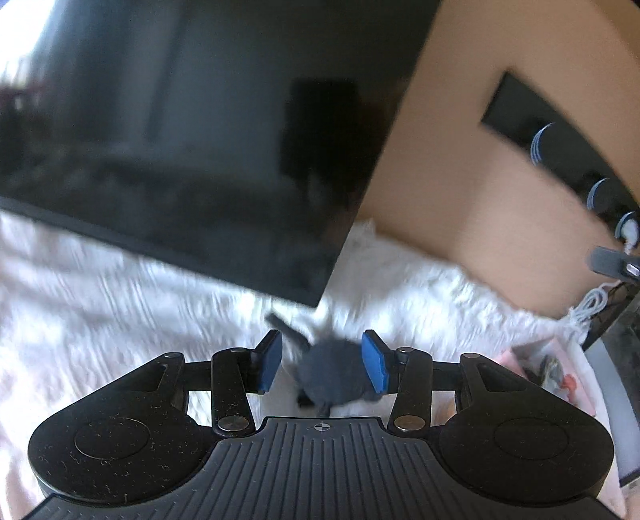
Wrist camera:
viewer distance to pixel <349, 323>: 32.8 cm
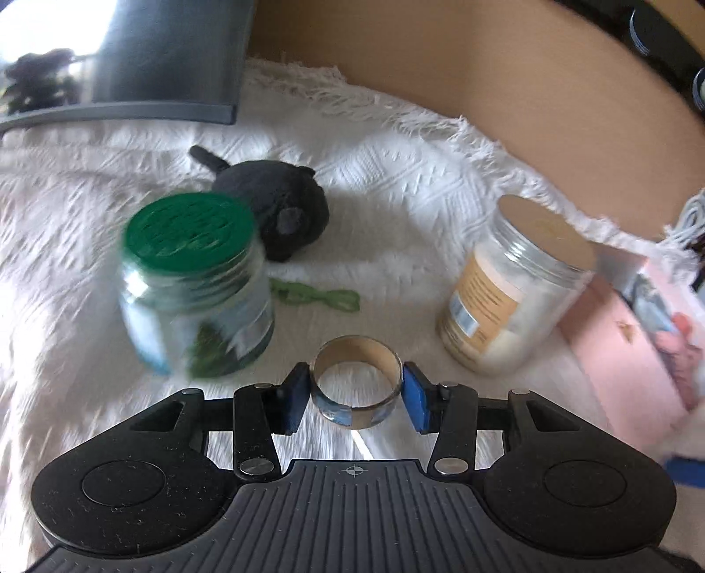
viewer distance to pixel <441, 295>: 24.9 cm
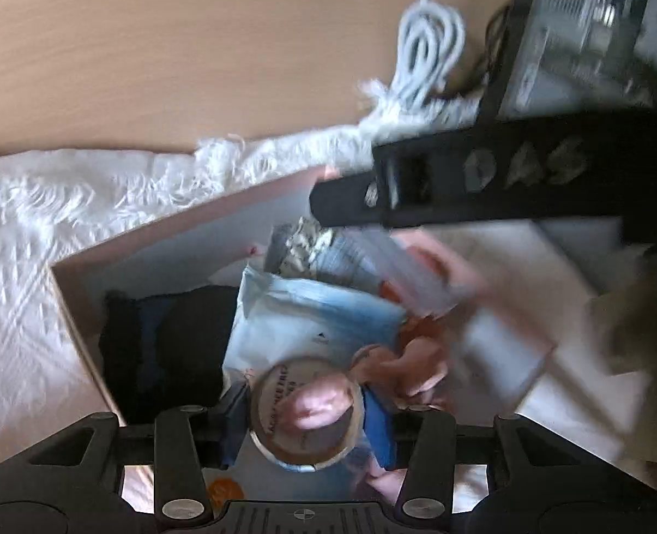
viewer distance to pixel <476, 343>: 22.4 cm
